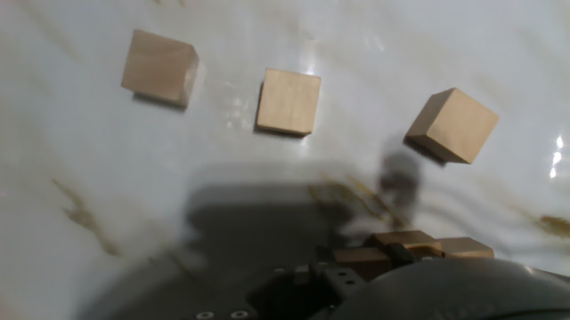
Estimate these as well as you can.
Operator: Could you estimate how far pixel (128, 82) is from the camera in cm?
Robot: approx. 20.1 centimeters
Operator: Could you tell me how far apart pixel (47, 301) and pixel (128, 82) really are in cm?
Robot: approx. 13.6 centimeters
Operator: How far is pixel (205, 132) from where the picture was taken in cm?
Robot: approx. 23.4 centimeters
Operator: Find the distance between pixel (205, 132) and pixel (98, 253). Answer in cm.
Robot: approx. 9.3 centimeters
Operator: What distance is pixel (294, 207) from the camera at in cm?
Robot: approx. 23.9 centimeters
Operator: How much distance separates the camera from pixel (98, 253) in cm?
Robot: approx. 23.2 centimeters
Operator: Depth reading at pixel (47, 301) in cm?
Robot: approx. 23.0 centimeters
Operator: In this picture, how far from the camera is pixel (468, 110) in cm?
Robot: approx. 21.4 centimeters
